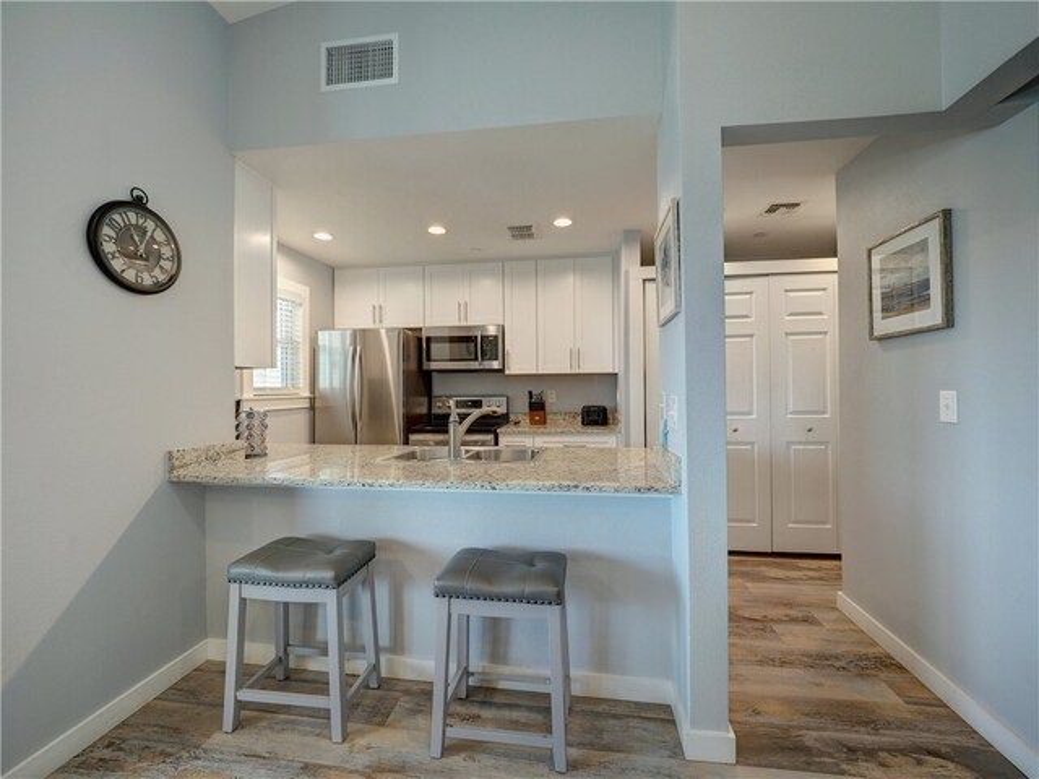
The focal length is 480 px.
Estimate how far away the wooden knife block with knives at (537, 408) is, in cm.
412.1
